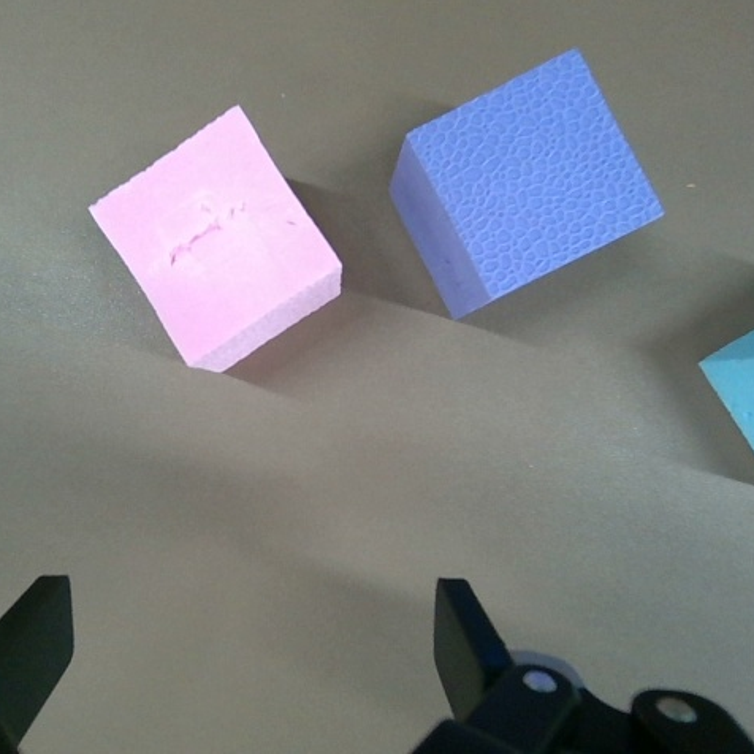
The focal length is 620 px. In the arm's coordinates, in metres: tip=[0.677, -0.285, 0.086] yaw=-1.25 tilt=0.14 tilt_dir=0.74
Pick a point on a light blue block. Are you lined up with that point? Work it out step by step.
Light blue block: at (525, 179)
Spot straight below the gripper: (280, 539)
Error right in the picture ≈ 0.083 m
Error up in the picture ≈ 0.124 m
Picture right, in the arm's axes = (cos(yaw), sin(yaw)) = (cos(-1.25), sin(-1.25)) = (0.315, -0.949)
Picture up, in the arm's axes = (-sin(yaw), cos(yaw)) = (0.949, 0.315)
Move = error right × picture right + error up × picture up = 0.083 × (0.315, -0.949) + 0.124 × (0.949, 0.315) = (0.144, -0.040) m
Target = tip + move = (0.677, -0.285) + (0.144, -0.040) = (0.821, -0.325) m
Length of the move = √(0.144² + (-0.040)²) = 0.149 m
Lined up (within 0.02 m)? 0.149 ≥ 0.02, so no
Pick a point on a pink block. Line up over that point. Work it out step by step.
Pink block: at (232, 263)
Spot straight below the gripper: (280, 539)
Error right in the picture ≈ -0.009 m
Error up in the picture ≈ 0.101 m
Picture right, in the arm's axes = (cos(yaw), sin(yaw)) = (cos(-1.25), sin(-1.25)) = (0.315, -0.949)
Picture up, in the arm's axes = (-sin(yaw), cos(yaw)) = (0.949, 0.315)
Move = error right × picture right + error up × picture up = -0.009 × (0.315, -0.949) + 0.101 × (0.949, 0.315) = (0.093, 0.040) m
Target = tip + move = (0.677, -0.285) + (0.093, 0.040) = (0.770, -0.245) m
Length of the move = √(0.093² + 0.040²) = 0.101 m
Already lined up (within 0.02 m)? 0.101 ≥ 0.02, so no
